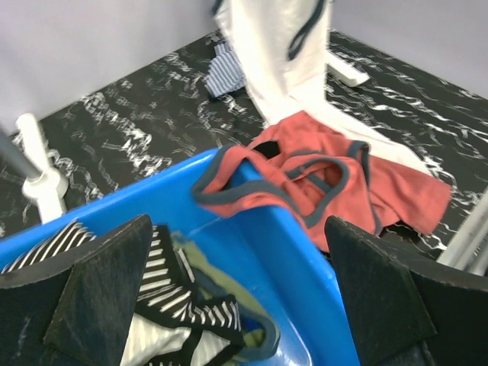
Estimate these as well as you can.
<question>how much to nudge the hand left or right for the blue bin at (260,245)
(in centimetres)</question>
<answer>Right 2.1 cm.</answer>
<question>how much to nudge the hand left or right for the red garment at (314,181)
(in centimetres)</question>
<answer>Right 10.2 cm.</answer>
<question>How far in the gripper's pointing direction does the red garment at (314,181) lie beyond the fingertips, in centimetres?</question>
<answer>20.7 cm.</answer>
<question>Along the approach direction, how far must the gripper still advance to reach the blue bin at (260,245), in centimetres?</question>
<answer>11.3 cm.</answer>
